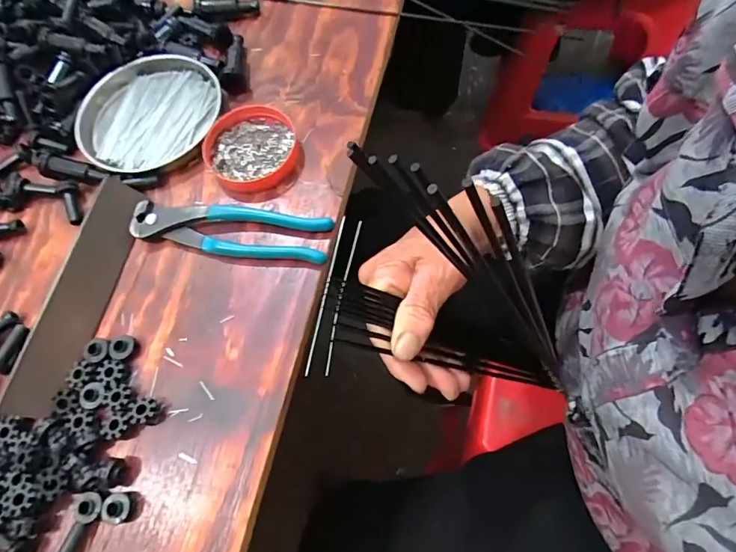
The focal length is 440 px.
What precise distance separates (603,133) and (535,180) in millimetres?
75

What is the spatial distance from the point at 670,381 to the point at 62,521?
0.379 metres

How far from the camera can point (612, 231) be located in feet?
1.011

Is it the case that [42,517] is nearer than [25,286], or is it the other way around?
[42,517]

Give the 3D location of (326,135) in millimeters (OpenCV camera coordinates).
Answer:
(-38, -128, 402)

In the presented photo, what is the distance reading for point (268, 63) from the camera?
0.443 metres

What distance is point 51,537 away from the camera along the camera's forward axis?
29.1 centimetres

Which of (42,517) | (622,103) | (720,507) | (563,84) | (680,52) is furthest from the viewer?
(563,84)

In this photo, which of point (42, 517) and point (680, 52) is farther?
point (42, 517)

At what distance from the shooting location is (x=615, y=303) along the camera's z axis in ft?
0.834

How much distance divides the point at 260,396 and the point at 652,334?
0.250 metres

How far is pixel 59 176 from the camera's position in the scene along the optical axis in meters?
0.402

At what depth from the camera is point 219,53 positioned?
452 mm

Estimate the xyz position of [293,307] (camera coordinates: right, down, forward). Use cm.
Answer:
(-5.7, 2.4, 33.6)

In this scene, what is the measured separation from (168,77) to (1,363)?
30.2 centimetres

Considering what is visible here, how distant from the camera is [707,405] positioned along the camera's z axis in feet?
0.665

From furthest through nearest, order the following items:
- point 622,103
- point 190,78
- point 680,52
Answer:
point 190,78 → point 622,103 → point 680,52

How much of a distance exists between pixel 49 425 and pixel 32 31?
374 mm

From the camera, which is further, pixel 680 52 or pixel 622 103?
pixel 622 103

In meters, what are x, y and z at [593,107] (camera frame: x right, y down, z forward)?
(0.184, -0.138, 0.361)

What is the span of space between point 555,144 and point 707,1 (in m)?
0.127

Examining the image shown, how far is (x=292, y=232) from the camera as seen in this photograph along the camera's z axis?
36.0cm

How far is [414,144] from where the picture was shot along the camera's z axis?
1349mm
